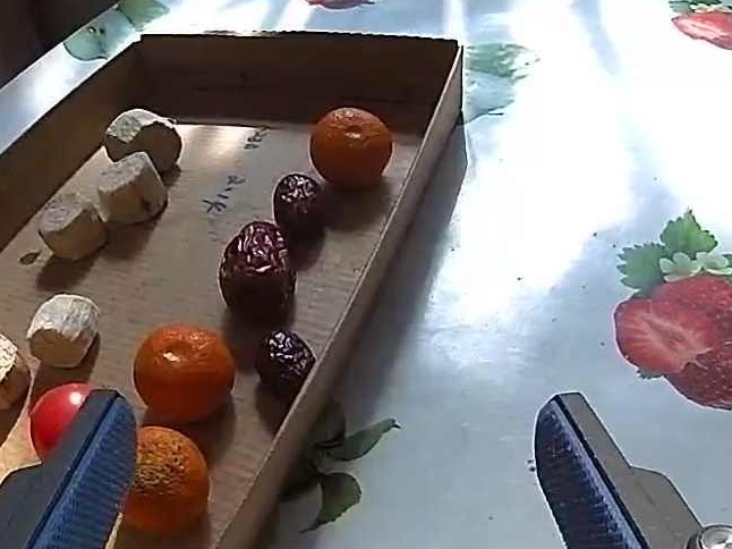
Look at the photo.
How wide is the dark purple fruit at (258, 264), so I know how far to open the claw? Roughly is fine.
The dark purple fruit at (258, 264) is roughly 27 millimetres across.

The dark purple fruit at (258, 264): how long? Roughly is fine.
The physical length of the dark purple fruit at (258, 264) comes to roughly 38 millimetres.

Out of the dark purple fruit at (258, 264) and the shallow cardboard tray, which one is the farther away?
Seen from the camera, of the dark purple fruit at (258, 264) and the shallow cardboard tray the further one is the shallow cardboard tray.

